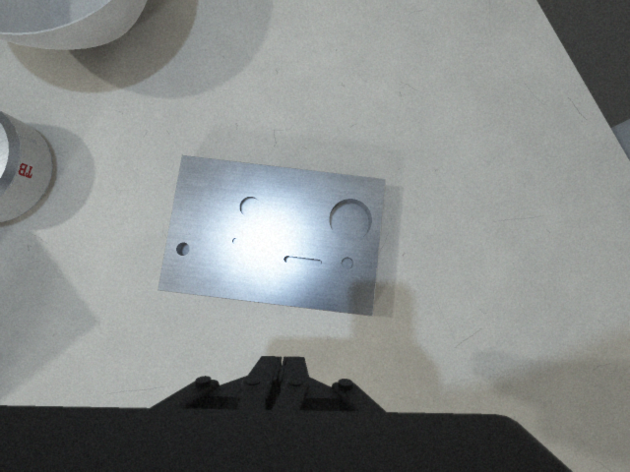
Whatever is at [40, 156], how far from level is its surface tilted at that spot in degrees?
90°
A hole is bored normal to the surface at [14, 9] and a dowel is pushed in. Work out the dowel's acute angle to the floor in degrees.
42°
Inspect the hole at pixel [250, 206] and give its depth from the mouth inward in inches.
0.2 inches
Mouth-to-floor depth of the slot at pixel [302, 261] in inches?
0.4 inches
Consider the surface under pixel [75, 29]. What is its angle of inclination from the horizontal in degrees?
76°
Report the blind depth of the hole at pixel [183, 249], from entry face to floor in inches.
0.4 inches
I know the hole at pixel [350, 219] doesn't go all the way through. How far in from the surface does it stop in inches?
0.5 inches
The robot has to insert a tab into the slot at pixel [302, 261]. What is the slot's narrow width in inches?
0.2 inches
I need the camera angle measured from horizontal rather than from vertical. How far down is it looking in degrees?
83°
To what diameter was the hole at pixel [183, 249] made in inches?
0.4 inches
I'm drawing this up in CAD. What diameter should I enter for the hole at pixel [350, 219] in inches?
1.3 inches
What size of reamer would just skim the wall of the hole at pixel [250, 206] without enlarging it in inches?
0.6 inches
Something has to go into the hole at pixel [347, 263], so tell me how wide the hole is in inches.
0.3 inches
